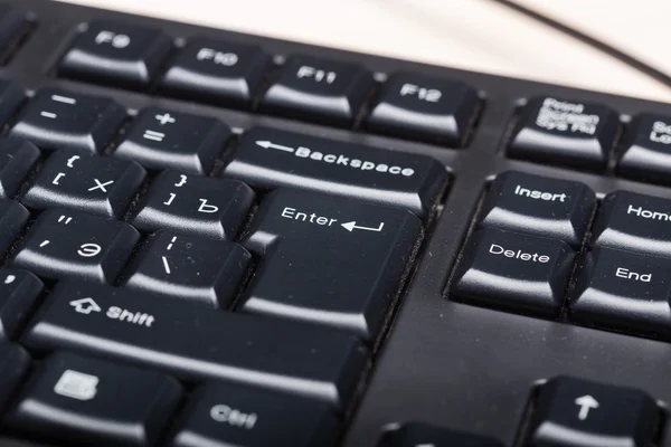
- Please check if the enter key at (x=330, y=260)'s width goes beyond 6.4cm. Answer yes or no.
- No
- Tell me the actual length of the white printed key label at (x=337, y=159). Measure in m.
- Around 0.027m
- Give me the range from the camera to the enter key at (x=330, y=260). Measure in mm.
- Around 258mm
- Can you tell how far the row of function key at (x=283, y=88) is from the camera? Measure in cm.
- Around 29.2cm
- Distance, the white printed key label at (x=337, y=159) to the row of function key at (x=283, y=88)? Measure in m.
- Around 0.022m
